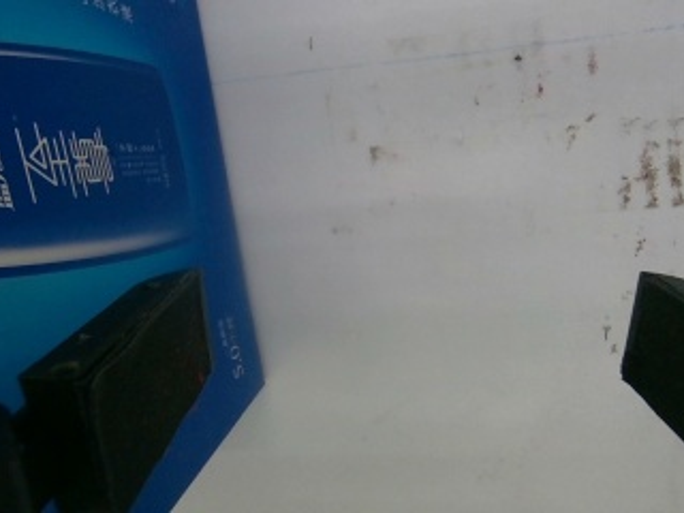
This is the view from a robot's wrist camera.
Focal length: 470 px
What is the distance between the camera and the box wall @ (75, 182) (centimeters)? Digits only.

13.6

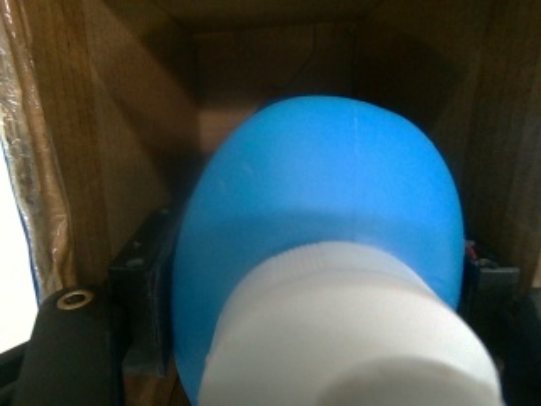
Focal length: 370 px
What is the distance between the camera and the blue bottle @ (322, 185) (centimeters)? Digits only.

6.3

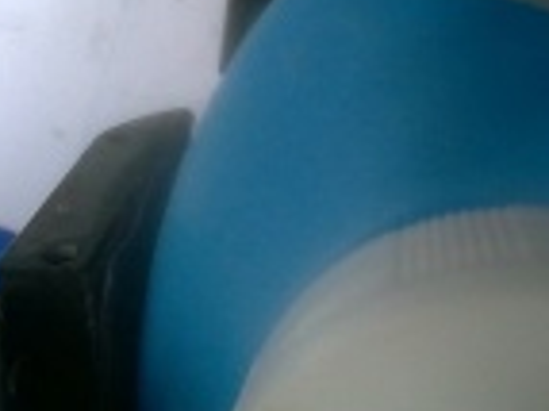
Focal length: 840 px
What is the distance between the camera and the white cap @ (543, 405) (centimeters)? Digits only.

4.4

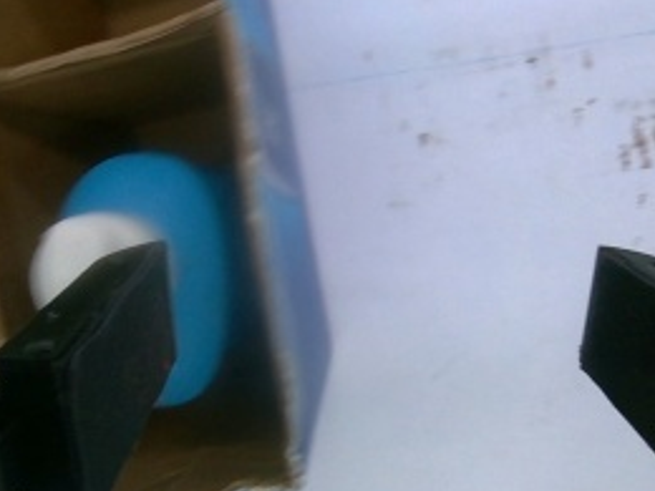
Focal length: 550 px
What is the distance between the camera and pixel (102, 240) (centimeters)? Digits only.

13.9

